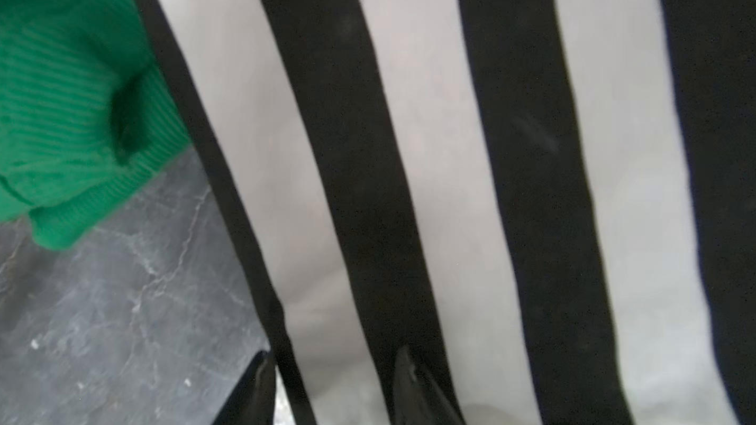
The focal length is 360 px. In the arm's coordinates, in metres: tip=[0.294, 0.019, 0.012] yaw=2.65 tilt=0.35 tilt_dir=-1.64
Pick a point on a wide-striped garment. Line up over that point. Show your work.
Wide-striped garment: pixel (483, 122)
Where the gripper would land: (346, 365)
Error right in the image: about 0.032 m
Error up in the image: about 0.060 m
Image right, in the arm's axes = (cos(yaw), sin(yaw)) = (cos(2.65), sin(2.65)) = (-0.882, 0.472)
Image up, in the arm's axes = (-sin(yaw), cos(yaw)) = (-0.472, -0.882)
Move = error right * image right + error up * image up = 0.032 * (-0.882, 0.472) + 0.060 * (-0.472, -0.882) = (-0.057, -0.038) m
New position = tip + move = (0.294, 0.019) + (-0.057, -0.038) = (0.237, -0.019) m
Length of the move = sqrt((-0.057)^2 + (-0.038)^2) = 0.069 m
Lined up already (within 0.02 m)? 0.069 >= 0.02, so no
